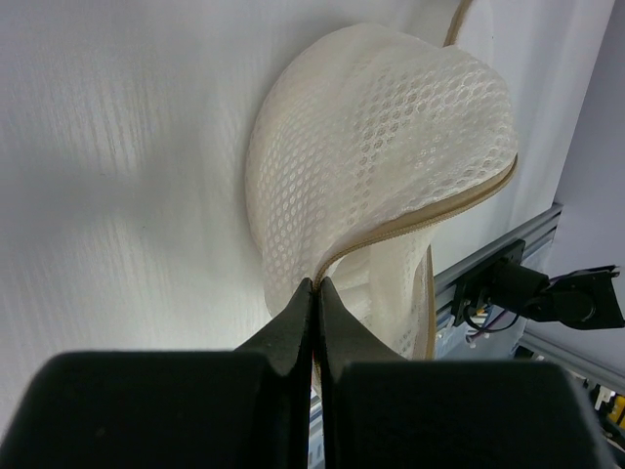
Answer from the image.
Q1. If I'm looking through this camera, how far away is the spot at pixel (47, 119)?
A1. I'd estimate 13.3 cm.

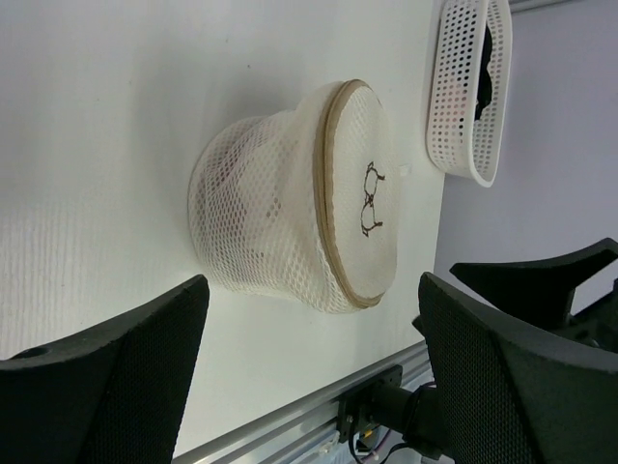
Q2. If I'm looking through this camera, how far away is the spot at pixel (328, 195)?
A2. I'd estimate 22.2 cm.

